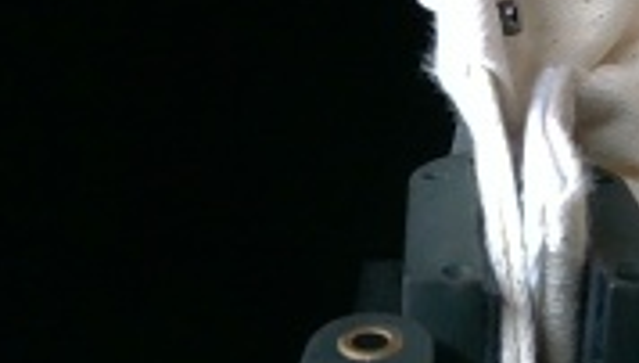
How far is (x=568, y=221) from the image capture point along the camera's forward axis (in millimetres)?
83

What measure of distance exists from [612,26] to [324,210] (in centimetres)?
112.0

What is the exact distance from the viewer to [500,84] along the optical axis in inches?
3.78

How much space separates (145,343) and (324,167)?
36.5cm

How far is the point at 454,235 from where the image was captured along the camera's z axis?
85 mm

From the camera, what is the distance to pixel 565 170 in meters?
0.09

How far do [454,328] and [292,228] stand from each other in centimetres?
115.4

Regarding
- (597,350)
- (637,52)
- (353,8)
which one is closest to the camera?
(597,350)

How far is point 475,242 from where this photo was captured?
0.275 ft

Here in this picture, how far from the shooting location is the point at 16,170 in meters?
1.05

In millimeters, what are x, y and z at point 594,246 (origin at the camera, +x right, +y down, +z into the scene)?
(29, 7, 80)

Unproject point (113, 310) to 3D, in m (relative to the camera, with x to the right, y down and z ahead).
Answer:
(-0.276, 0.177, 1.132)

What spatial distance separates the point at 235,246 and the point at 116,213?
17.7cm

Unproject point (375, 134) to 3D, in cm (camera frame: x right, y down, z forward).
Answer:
(9.5, -7.6, 126.8)

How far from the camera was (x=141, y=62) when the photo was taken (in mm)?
1104

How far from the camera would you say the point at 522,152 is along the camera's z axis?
0.303 ft

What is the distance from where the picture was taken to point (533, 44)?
12.6cm

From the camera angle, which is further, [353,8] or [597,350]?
[353,8]

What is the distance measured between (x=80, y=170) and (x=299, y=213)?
324mm

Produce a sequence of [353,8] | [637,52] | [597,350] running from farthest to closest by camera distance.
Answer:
[353,8], [637,52], [597,350]

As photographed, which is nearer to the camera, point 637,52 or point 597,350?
point 597,350

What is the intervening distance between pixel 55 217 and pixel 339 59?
465 mm
